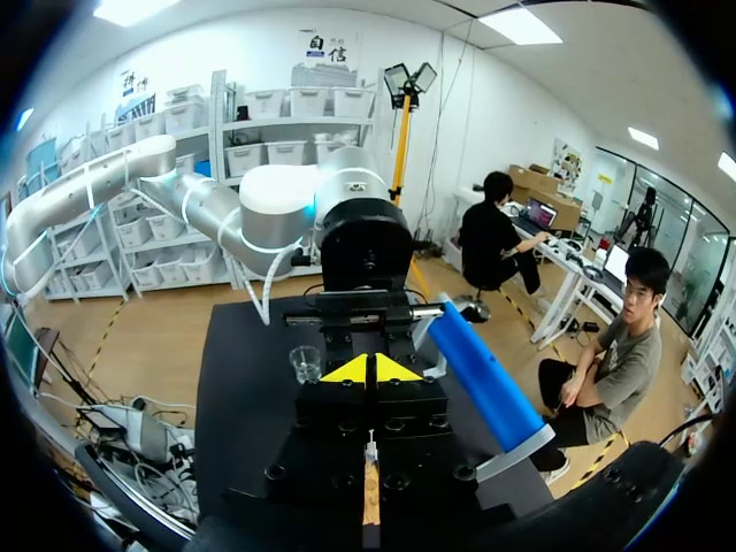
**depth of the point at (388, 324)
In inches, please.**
I'd estimate 7.0in.

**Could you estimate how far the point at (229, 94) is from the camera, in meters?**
Roughly 1.374m.

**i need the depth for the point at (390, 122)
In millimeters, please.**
It's roughly 2030mm from the lens.

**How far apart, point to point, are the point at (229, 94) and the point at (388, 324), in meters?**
Around 2.271m.

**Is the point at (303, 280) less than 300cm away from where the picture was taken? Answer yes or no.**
Yes

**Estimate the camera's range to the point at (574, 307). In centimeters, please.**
Approximately 199.2cm.

